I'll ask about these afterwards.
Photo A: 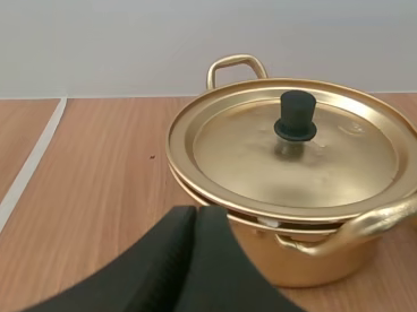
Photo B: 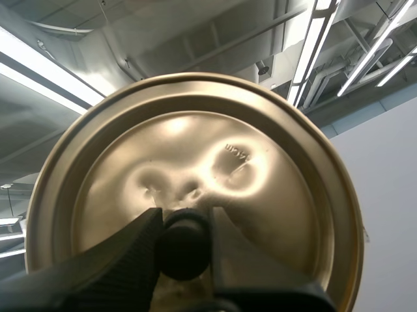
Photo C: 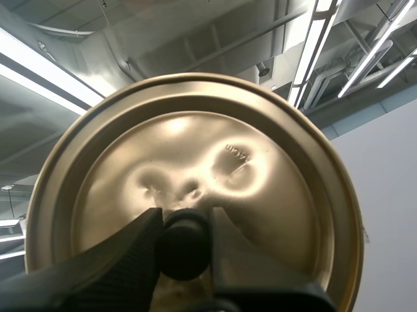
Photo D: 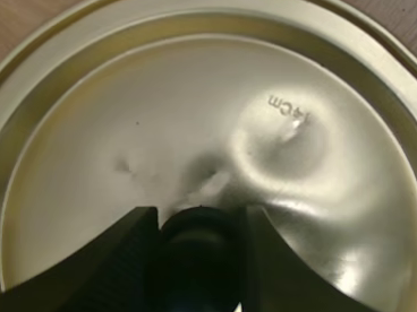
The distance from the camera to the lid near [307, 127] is 13.6 centimetres.
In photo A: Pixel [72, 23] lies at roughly 44.7 centimetres from the camera.
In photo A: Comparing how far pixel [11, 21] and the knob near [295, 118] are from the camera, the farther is pixel [11, 21].
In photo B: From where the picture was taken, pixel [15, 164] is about 252.6 centimetres away.
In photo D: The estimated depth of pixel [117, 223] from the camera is 11.7 centimetres.
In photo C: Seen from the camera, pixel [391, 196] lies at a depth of 40.0 centimetres.
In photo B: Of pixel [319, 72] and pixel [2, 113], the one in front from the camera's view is pixel [2, 113].
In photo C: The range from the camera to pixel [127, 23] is 157.6 centimetres.
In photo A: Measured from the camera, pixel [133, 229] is 33.0 centimetres away.
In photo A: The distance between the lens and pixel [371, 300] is 27.1 centimetres.
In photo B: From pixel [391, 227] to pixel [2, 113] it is 231.8 centimetres.
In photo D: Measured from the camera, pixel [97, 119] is 14.5 centimetres away.
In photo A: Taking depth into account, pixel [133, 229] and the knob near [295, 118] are 14.4 centimetres apart.
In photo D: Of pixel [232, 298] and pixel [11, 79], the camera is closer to pixel [232, 298].
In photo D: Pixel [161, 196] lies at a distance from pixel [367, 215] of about 6.5 centimetres.
